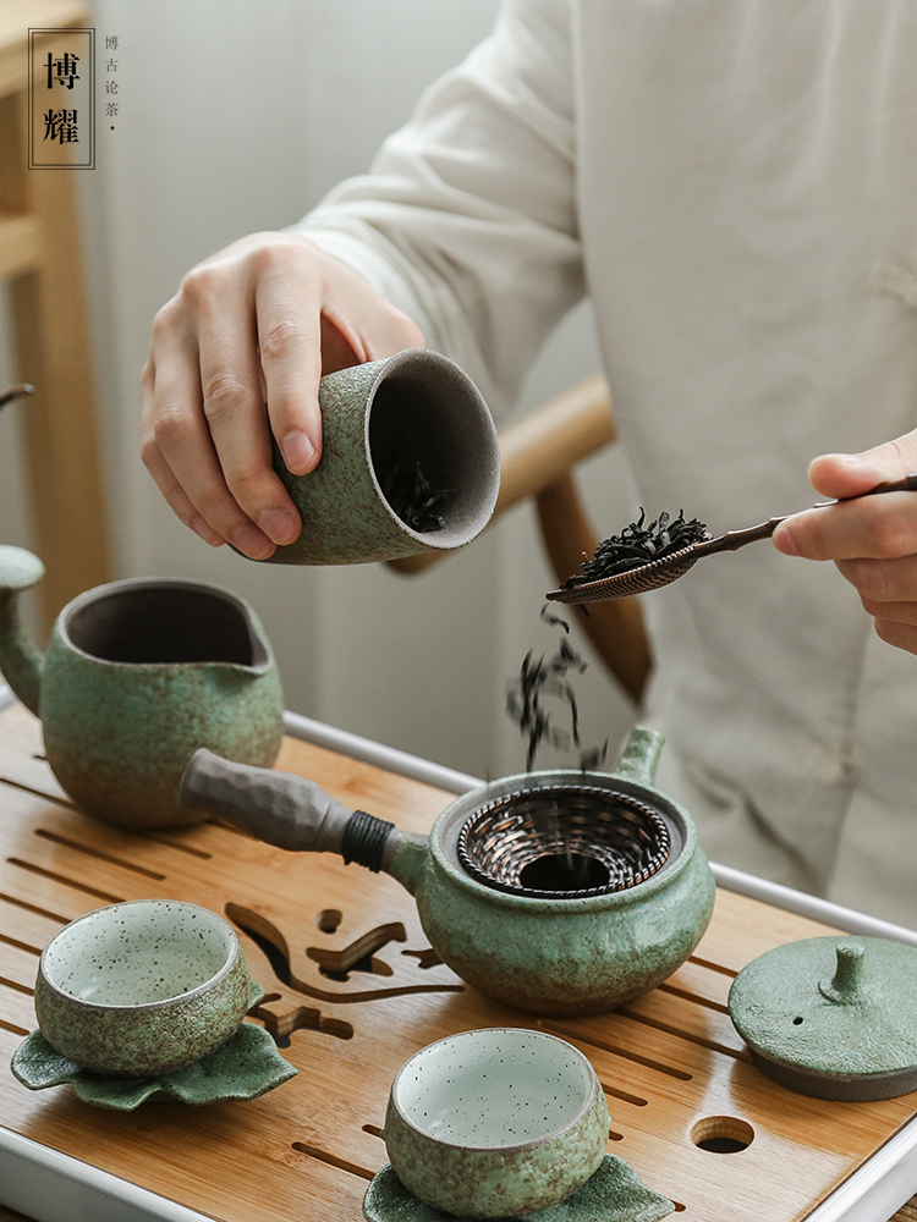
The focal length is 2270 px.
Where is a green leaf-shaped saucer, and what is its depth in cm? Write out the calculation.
Location: (185, 1084)
Edge pixels: (16, 1077), (295, 1069)
Span in pixels = √((295 - 16)² + (1077 - 1069)²) = 279 px
True span ≈ 8.4 cm
Depth = focal length · true span / span in pixels = 2270 · 8.4 / 279 = 68.3 cm
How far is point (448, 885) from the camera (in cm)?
72.1
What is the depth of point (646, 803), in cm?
76.1
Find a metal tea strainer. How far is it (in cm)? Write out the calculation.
Location: (563, 842)
Edge pixels: (457, 845), (670, 840)
Span in pixels = √((670 - 457)² + (845 - 840)²) = 213 px
True span ≈ 7.1 cm
Depth = focal length · true span / span in pixels = 2270 · 7.1 / 213 = 75.7 cm
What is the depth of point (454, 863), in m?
0.727
